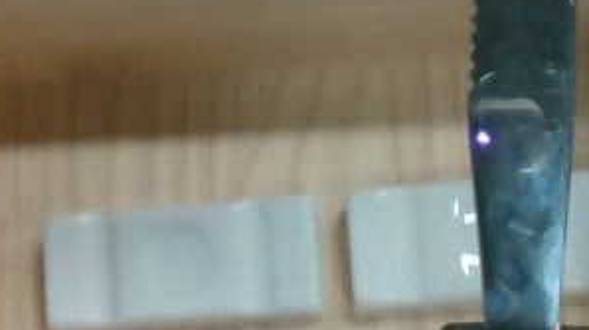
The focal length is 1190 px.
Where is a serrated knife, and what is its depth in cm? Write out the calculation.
Position in the image: (532, 42)
Opposite edges: (471, 76), (576, 77)
Span in pixels = sqrt((576 - 471)**2 + (77 - 76)**2) = 105 px
Actual span ~ 1.6 cm
Depth = focal length * actual span / span in pixels = 1190 * 1.6 / 105 = 18.1 cm
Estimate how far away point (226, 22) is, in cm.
46.1
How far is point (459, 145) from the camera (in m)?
0.482
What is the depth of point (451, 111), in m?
0.487
